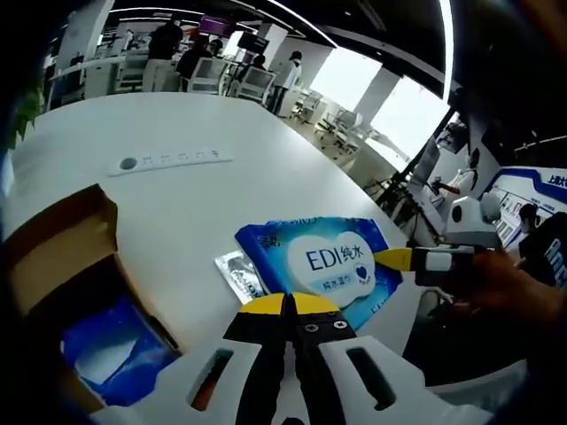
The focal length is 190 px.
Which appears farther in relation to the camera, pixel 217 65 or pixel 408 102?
pixel 408 102

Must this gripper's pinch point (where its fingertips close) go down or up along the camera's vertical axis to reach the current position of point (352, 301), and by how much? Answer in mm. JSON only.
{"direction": "down", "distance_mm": 30}

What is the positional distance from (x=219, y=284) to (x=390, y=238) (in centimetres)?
49.4

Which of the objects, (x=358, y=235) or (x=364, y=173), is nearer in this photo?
(x=358, y=235)

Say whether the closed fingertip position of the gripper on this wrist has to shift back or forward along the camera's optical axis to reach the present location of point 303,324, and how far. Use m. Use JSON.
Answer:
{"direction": "back", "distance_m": 0.051}

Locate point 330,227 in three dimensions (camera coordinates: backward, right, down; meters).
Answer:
(-0.185, 0.041, 0.016)

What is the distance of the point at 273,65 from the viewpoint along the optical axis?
16.247 ft

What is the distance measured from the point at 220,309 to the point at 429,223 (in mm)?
716

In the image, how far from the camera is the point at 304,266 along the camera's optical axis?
0.140 meters

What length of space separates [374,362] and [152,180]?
37.7 cm

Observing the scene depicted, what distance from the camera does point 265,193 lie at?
392 mm

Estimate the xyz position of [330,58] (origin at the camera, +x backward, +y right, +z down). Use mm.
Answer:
(-4039, 1161, -4454)

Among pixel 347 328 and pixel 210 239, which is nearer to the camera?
pixel 347 328

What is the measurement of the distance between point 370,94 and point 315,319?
5.259 m

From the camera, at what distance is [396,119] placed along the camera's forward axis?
3.640 meters

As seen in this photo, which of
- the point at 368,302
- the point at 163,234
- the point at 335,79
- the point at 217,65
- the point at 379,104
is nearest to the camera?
the point at 368,302

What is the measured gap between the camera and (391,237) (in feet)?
1.705

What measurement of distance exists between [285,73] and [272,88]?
38.1 centimetres

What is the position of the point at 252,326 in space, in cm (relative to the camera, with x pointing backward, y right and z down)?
(-7.2, -1.7, 5.2)

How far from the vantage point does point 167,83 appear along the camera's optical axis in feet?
5.569

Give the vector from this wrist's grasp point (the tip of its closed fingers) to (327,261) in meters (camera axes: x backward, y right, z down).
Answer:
(-0.032, 0.035, -0.007)

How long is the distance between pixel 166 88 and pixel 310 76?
425.3cm

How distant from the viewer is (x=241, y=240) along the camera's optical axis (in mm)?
137

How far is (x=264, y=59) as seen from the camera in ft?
7.931

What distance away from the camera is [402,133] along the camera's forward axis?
3649 mm

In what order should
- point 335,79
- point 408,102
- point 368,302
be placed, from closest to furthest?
point 368,302, point 408,102, point 335,79

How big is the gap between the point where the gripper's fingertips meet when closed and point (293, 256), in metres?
0.024
